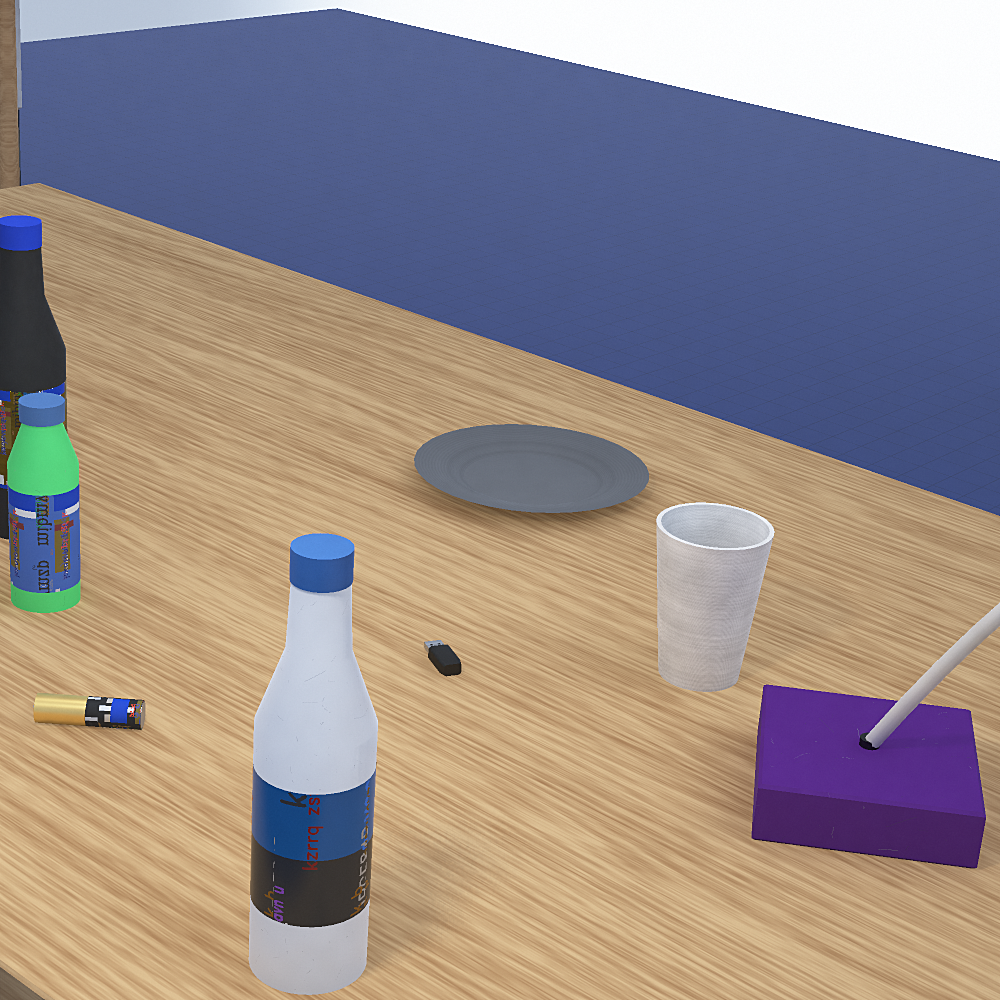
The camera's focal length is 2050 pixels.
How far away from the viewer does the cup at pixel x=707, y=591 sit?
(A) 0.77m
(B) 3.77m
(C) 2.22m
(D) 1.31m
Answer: (D)
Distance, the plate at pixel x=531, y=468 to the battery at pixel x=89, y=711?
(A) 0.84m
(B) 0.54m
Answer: (B)
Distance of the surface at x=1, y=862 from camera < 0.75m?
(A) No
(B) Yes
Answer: (A)
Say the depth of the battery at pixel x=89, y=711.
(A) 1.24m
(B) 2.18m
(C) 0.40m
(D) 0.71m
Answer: (A)
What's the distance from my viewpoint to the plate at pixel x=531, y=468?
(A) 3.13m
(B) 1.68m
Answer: (B)
